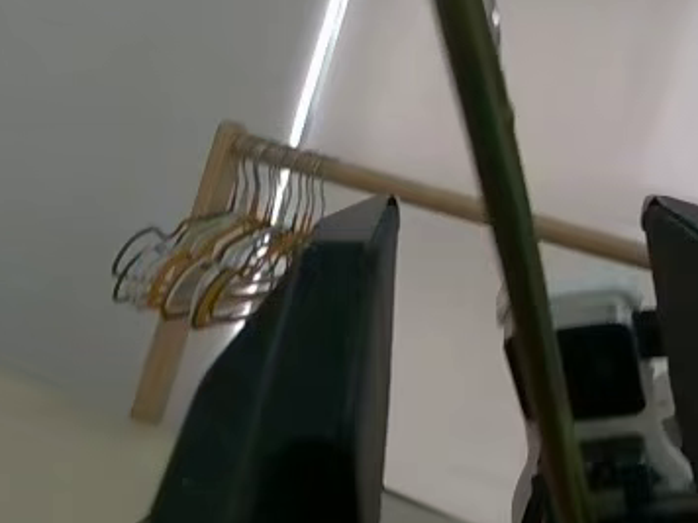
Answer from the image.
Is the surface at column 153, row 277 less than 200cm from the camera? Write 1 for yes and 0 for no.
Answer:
1
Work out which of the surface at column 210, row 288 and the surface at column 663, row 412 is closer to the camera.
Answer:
the surface at column 663, row 412
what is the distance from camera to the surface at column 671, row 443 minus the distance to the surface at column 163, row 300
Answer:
-47.6cm
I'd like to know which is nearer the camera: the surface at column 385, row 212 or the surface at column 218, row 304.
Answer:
the surface at column 385, row 212
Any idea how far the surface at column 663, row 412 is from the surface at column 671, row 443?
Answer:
1.6cm
